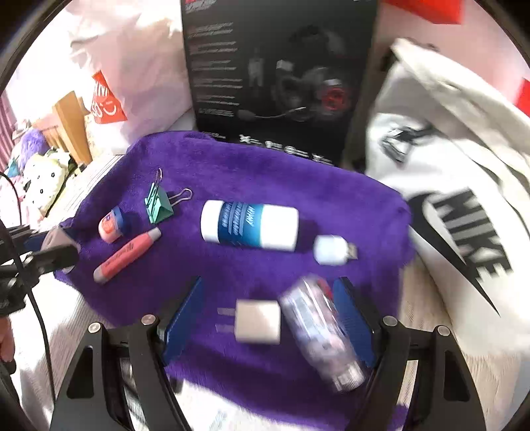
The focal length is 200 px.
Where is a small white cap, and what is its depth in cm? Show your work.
Pixel: (333, 250)
Edges: (335, 235), (335, 265)
Apparent size = 265 - 235 = 30 px
Real size ≈ 2.5 cm
Depth = focal length * real size / apparent size = 200 * 2.5 / 30 = 16.7 cm
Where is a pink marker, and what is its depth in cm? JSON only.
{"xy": [126, 254], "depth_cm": 15.7}
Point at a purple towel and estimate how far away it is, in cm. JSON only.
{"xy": [265, 172], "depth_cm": 21.1}
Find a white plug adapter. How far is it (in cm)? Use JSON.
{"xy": [258, 321], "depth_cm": 12.1}
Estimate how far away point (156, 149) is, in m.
0.23
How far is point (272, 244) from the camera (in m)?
0.16
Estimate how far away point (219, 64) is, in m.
0.17
